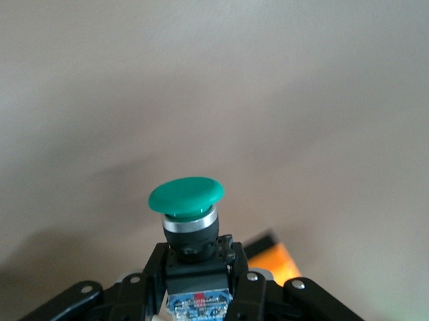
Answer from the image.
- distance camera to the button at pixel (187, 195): 12.5 cm
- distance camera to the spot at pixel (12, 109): 23.0 cm
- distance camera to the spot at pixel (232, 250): 14.1 cm
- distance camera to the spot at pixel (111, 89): 23.8 cm
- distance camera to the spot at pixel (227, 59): 24.4 cm
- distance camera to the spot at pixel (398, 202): 35.0 cm
